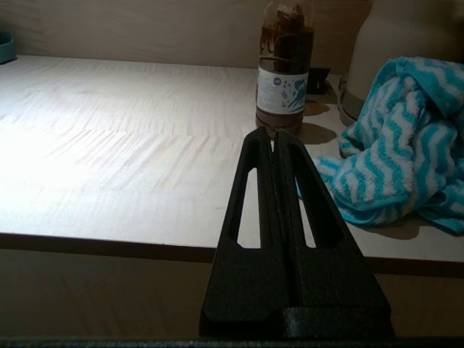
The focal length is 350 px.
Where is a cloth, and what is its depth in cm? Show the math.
Pixel: (429, 144)
Edge pixels: (409, 212), (424, 58)
Size in the image = √((424 - 409)² + (212 - 58)²) = 155 px
True size ≈ 16.0 cm
Depth = focal length · true size / size in the image = 350 · 16.0 / 155 = 36.1 cm
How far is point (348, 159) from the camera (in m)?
0.367
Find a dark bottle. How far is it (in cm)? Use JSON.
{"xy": [287, 13], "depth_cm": 40.0}
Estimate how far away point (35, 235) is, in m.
0.302
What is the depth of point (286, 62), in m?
0.420
